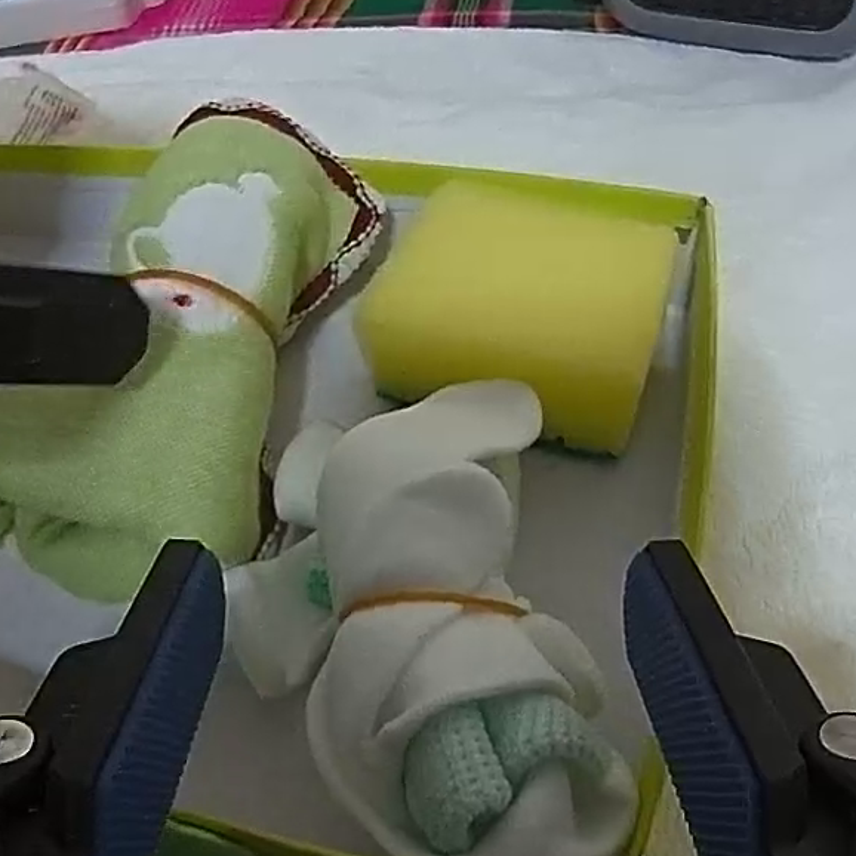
Operator: Give the depth of the white cloth at pixel 409,498 relative to the camera. Give it in centimetres. Number only.
Robot: 14.1
Operator: Give the depth of the yellow sponge at pixel 541,291 relative to the camera. Give it in centimetres. Number only.
Robot: 18.3
Operator: What gripper opening do I need for the yellow sponge at pixel 541,291 (centimetres)? Number only.
Robot: 5.8
